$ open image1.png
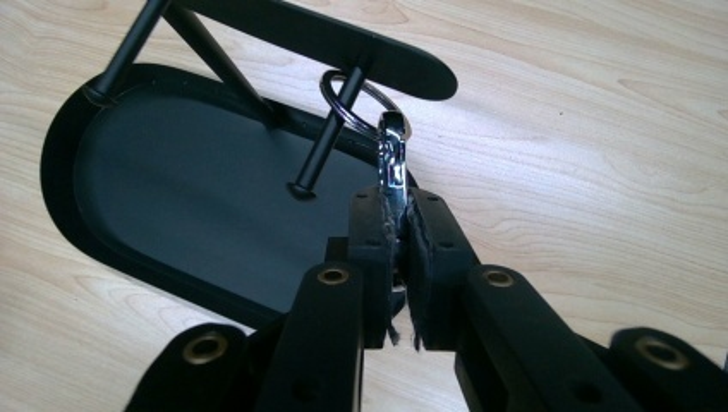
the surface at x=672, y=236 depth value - 27.3 cm.
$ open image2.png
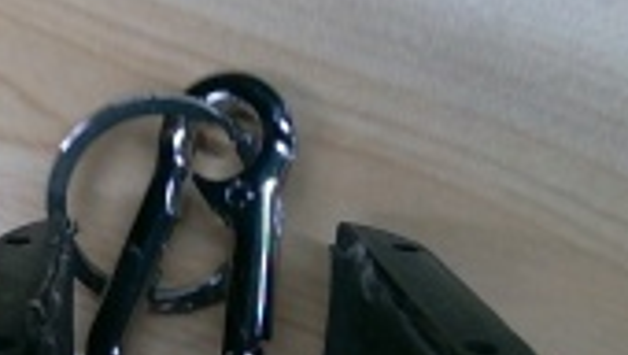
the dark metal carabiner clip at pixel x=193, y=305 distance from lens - 11.1 cm.
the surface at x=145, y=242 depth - 10.7 cm.
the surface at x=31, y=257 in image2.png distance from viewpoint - 8.4 cm.
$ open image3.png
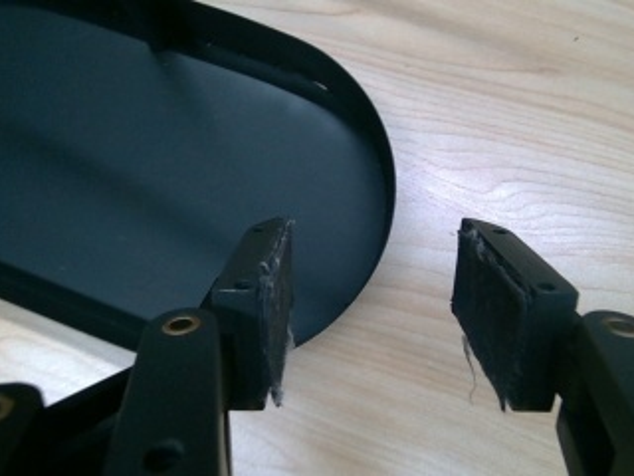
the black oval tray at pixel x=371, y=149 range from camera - 21.7 cm.
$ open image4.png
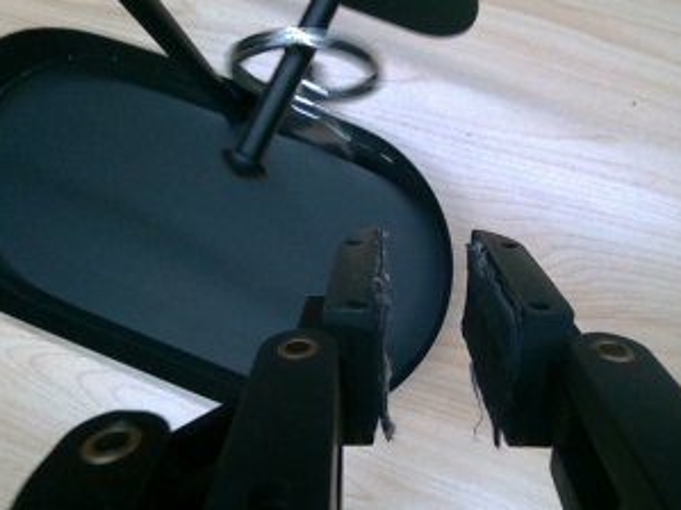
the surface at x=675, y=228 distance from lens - 25.5 cm.
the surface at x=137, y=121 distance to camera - 29.6 cm.
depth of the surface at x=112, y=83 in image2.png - 10.9 cm.
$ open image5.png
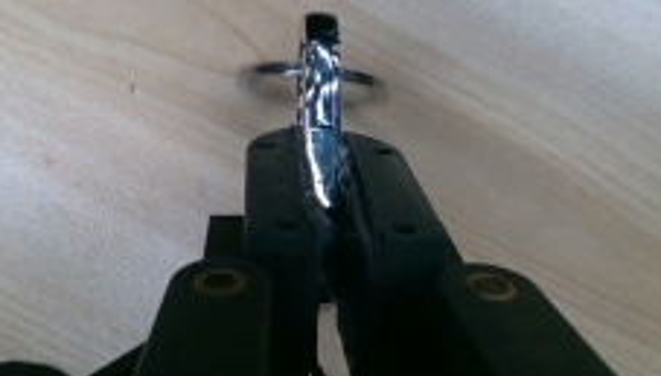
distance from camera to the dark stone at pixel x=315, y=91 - 9.2 cm.
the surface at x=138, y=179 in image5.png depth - 13.8 cm.
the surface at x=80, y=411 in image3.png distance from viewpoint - 6.6 cm.
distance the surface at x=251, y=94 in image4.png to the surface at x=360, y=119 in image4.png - 6.1 cm.
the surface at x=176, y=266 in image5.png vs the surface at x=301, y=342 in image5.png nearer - The surface at x=301, y=342 in image5.png.
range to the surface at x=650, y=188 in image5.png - 14.4 cm.
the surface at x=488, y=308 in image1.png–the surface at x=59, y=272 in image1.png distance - 35.4 cm.
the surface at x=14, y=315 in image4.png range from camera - 26.9 cm.
